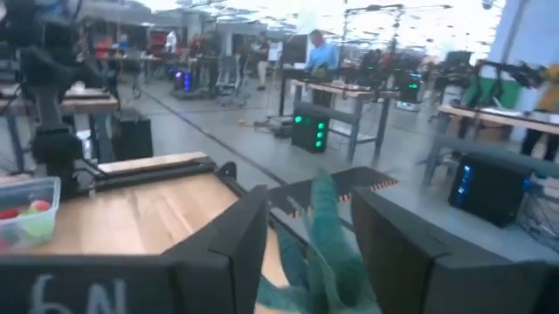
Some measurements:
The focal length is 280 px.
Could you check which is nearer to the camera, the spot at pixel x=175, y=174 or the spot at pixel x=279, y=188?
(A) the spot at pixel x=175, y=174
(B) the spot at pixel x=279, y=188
(A) the spot at pixel x=175, y=174
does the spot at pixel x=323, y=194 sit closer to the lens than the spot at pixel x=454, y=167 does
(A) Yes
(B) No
(A) Yes
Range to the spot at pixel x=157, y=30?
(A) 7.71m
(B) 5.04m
(B) 5.04m
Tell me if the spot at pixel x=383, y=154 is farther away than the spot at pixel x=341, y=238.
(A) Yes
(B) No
(A) Yes
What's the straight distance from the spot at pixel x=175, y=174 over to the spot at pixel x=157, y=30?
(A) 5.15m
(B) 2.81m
(A) 5.15m
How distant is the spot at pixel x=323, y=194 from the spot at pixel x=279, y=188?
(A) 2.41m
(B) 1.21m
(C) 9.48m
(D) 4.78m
(A) 2.41m
